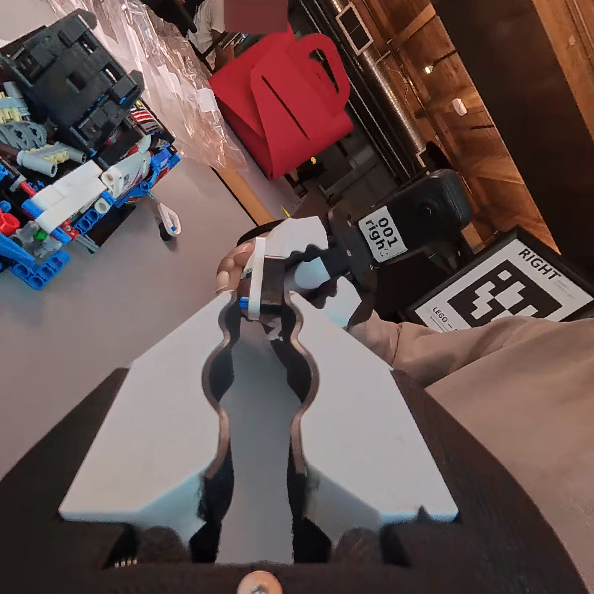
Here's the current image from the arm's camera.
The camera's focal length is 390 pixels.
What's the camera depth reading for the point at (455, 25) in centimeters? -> I'd say 373.6cm.
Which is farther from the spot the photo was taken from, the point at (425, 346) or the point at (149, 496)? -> The farther one is the point at (425, 346).
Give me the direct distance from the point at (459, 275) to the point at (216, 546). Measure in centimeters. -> Approximately 88.1cm.
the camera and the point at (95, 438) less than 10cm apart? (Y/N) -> Y
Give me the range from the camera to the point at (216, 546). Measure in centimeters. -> Around 17.7cm.
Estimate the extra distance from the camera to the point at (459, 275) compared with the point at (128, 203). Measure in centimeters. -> My estimate is 64.0cm.
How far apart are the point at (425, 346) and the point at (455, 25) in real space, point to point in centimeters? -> approx 418.2cm
